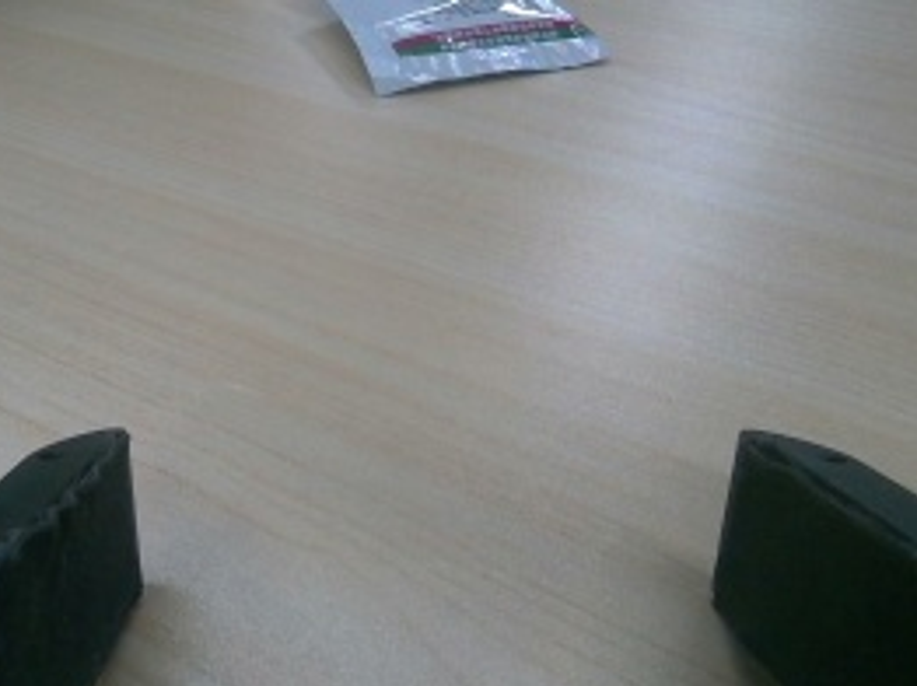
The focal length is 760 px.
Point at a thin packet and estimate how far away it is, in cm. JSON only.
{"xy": [432, 43], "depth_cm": 20.6}
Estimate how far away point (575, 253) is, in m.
0.154
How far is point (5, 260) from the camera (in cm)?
15.2
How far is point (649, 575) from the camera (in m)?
0.106
